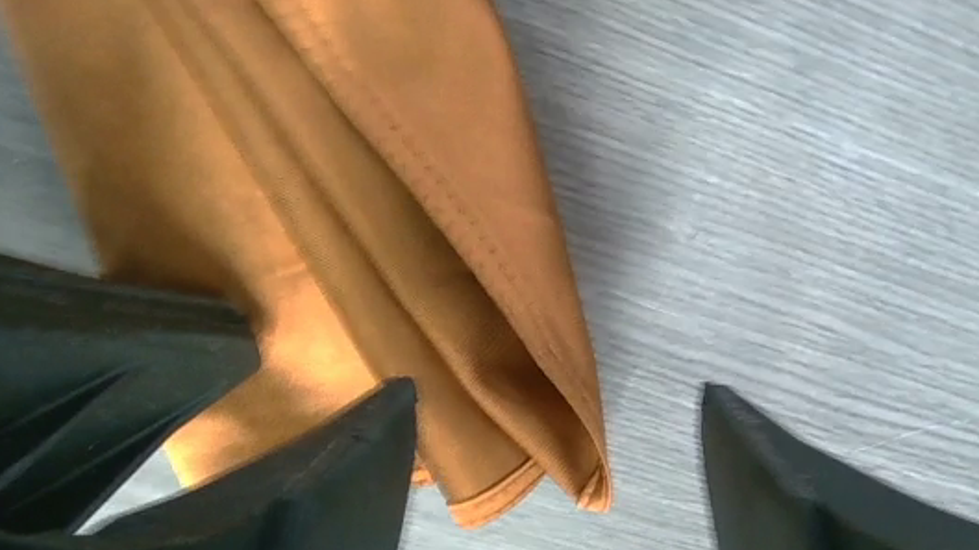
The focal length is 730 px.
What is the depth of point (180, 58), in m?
0.160
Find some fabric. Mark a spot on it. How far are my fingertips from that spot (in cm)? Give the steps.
Where the fingertips would meet: pixel (555, 401), depth: about 14.9 cm
Fabric: pixel (267, 60), depth: about 15.1 cm
Forward = object depth - fingertip depth = 15.1 - 14.9 = 0.2 cm
Right of the fingertips: about -6.1 cm
Down from the fingertips: about -7.1 cm
Distance = sqrt(forward^2 + right^2 + down^2) = sqrt(0.2^2 + (-6.1)^2 + (-7.1)^2) = 9.4 cm
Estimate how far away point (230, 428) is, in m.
0.202
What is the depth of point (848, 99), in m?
0.181
